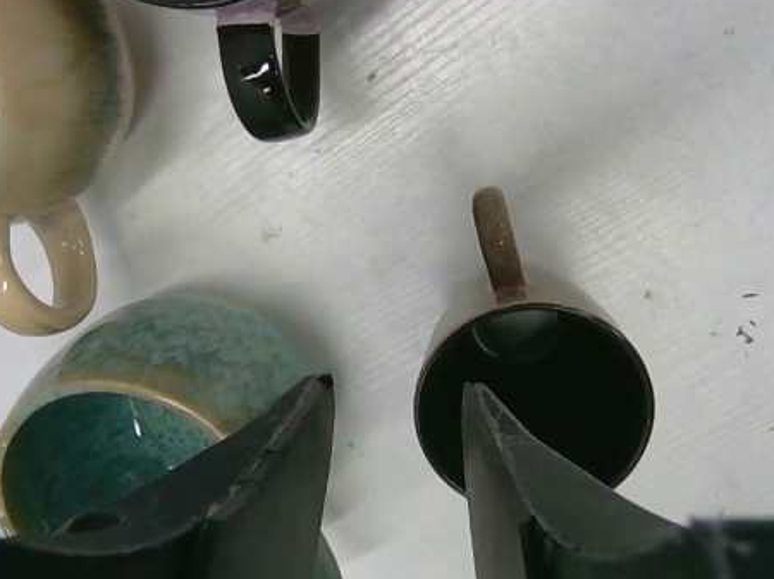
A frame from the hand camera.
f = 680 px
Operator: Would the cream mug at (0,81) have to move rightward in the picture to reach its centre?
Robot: yes
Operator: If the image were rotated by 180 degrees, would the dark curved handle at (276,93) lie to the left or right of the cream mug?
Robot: left
